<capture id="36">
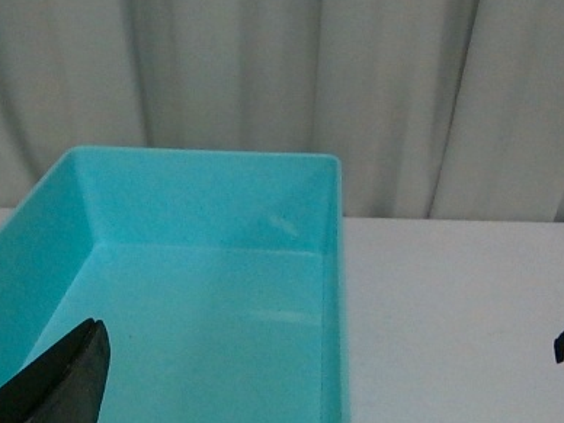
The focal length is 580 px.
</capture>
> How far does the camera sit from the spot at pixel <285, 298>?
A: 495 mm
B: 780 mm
A
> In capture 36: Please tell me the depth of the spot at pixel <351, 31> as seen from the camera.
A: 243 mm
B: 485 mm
B
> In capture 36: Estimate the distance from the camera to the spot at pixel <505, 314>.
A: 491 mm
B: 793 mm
A
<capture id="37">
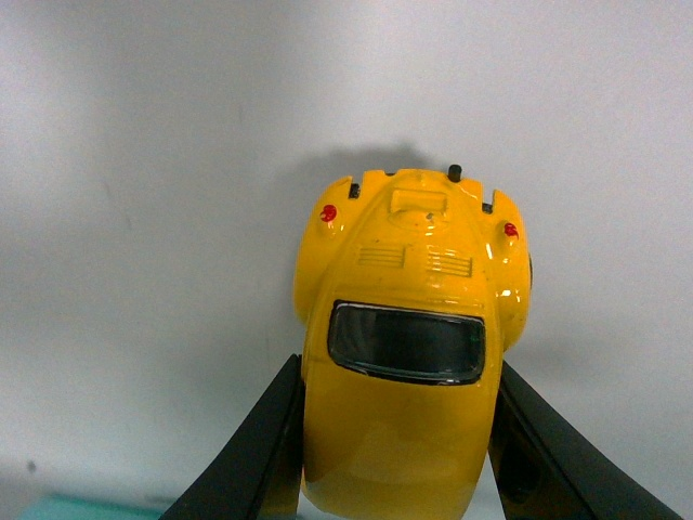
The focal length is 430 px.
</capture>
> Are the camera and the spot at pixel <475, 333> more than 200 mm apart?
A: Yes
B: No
B
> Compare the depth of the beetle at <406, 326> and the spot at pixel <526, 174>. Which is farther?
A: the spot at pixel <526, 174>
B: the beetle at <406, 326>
A
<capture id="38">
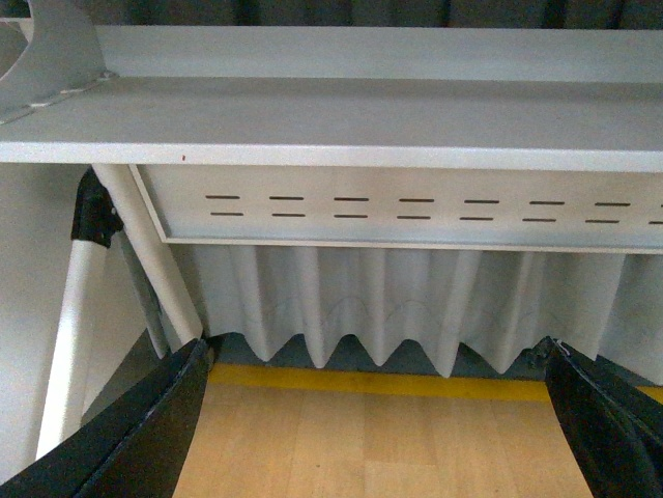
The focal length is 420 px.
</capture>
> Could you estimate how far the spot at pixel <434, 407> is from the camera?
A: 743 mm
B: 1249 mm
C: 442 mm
A
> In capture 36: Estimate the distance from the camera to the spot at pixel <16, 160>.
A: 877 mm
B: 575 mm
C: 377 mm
B
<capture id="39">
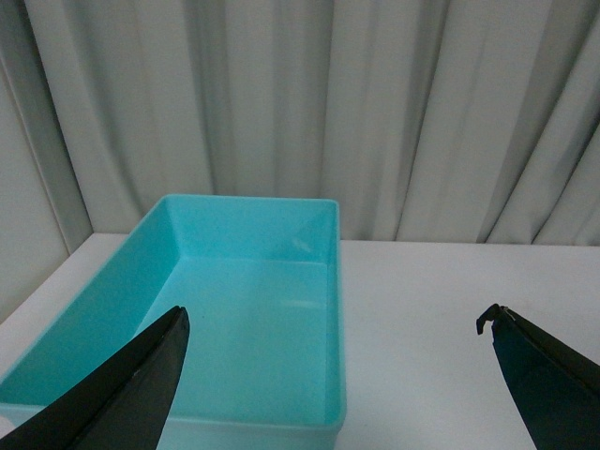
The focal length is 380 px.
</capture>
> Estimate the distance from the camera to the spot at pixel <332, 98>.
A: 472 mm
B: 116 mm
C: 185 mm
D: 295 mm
A
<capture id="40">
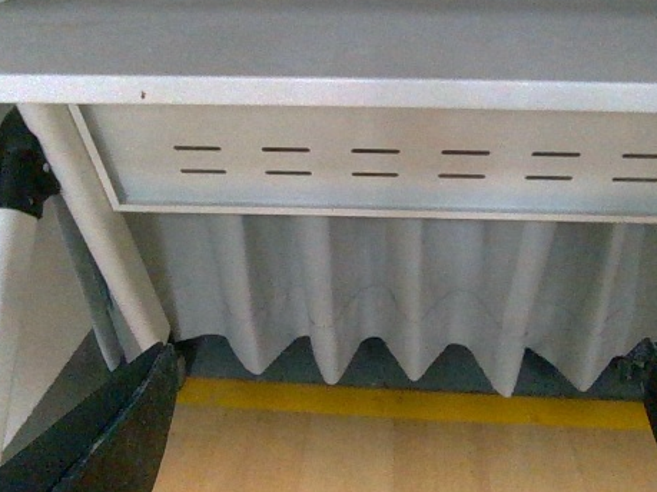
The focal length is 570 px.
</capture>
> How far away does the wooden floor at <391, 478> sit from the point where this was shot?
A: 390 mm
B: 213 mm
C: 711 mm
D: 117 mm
C
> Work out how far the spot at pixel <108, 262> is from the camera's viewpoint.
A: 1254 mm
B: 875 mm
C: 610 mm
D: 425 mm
C
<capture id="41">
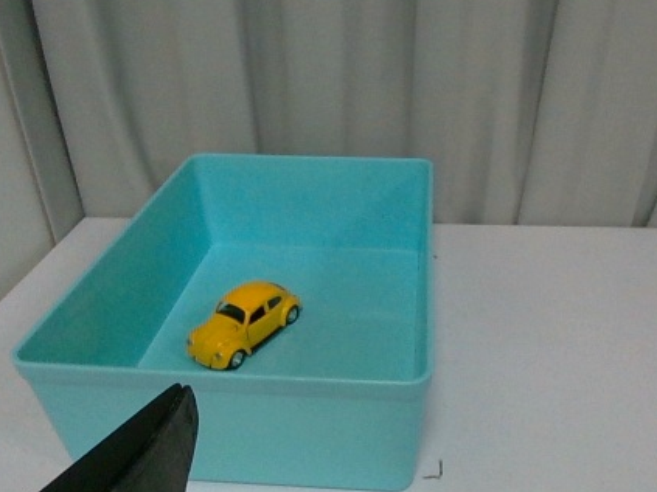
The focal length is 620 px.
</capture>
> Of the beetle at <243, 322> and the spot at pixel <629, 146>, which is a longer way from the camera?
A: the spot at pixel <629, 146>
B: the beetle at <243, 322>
A
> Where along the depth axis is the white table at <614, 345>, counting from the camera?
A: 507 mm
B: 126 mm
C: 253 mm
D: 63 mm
A
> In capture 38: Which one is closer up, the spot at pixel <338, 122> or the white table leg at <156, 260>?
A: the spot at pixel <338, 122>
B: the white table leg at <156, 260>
A
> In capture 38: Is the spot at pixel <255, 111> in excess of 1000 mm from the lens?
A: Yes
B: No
B
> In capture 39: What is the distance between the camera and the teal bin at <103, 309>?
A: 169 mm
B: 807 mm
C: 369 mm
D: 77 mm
C
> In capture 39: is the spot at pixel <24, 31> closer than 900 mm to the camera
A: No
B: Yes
B
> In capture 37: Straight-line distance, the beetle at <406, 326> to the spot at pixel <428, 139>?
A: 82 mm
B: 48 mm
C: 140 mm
B
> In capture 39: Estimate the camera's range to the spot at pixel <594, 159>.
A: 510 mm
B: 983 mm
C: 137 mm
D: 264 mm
A
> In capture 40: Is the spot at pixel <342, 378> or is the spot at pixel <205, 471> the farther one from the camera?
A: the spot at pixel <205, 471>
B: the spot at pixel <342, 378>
B
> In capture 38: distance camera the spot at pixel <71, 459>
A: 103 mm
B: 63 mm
B
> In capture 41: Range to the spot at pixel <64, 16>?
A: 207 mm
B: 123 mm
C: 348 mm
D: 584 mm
D
